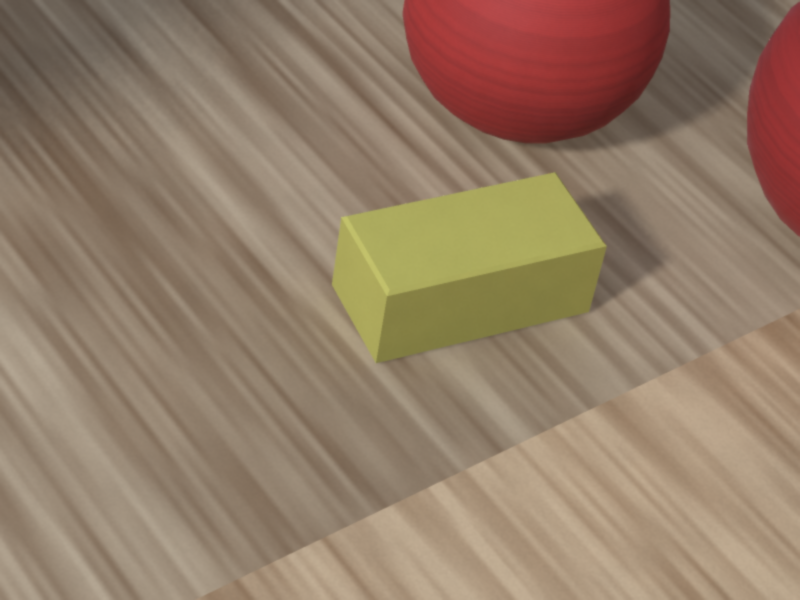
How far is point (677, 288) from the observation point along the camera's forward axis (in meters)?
0.48

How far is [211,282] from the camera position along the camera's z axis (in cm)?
46.1

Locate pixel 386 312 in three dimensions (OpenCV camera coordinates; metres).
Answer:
(-0.003, 0.003, 0.437)

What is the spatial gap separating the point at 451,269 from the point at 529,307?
26 millimetres

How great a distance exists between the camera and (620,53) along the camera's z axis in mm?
474

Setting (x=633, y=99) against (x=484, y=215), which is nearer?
(x=484, y=215)

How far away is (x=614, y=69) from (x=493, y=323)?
0.229 feet

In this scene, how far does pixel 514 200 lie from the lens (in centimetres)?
45.9

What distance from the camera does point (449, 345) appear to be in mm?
455

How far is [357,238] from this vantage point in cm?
44.4

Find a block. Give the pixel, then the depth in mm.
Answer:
(466, 266), 441 mm

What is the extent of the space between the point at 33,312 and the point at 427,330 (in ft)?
0.29

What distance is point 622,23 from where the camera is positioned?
472 millimetres

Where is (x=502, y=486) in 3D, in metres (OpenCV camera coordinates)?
(0.022, 0.040, 0.427)

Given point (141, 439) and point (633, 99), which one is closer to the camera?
point (141, 439)

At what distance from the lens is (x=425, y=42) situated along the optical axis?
0.48 meters

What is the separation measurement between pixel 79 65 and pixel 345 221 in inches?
4.03

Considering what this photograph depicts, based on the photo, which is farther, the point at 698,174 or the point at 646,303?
the point at 698,174
